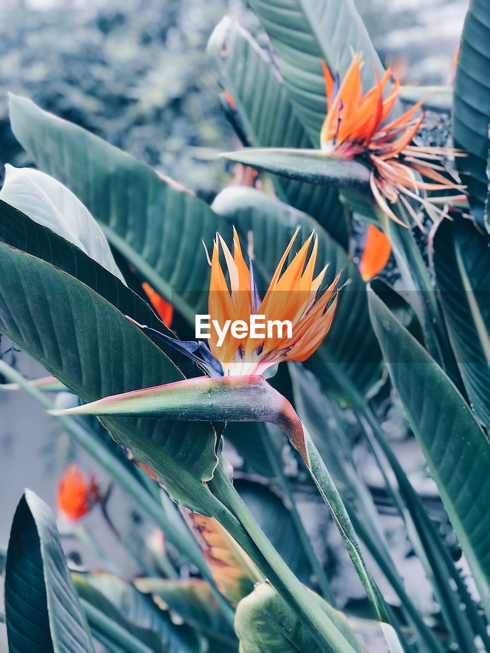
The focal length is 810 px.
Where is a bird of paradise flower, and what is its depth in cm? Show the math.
Pixel: (385, 143)
Endpoints: (321, 62), (440, 212)
Span in the image = √((440 - 321)² + (212 - 62)²) = 191 px
Real span ≈ 20.4 cm
Distance from the camera = focal length · real span / span in the image = 810 · 20.4 / 191 = 86.5 cm
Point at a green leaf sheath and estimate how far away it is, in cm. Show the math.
Pixel: (307, 167)
Endpoints: (223, 154), (368, 179)
Span in the image = √((368 - 223)² + (179 - 154)²) = 147 px
Real span ≈ 14.7 cm
Distance from the camera = focal length · real span / span in the image = 810 · 14.7 / 147 = 81.0 cm
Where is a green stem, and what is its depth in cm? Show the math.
Pixel: (343, 526)
Endpoints: (303, 430), (386, 622)
Span in the image = √((386 - 303)² + (622 - 430)²) = 209 px
Real span ≈ 16.8 cm
Distance from the camera = focal length · real span / span in the image = 810 · 16.8 / 209 = 65.1 cm
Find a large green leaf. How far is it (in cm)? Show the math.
Pixel: (127, 203)
Endpoints: (11, 97), (207, 279)
Span in the image = √((207 - 11)² + (279 - 97)²) = 267 px
Real span ≈ 33.1 cm
Distance from the camera = focal length · real span / span in the image = 810 · 33.1 / 267 = 100.4 cm
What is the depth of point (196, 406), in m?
0.606
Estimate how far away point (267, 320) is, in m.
0.636
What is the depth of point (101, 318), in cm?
64.8
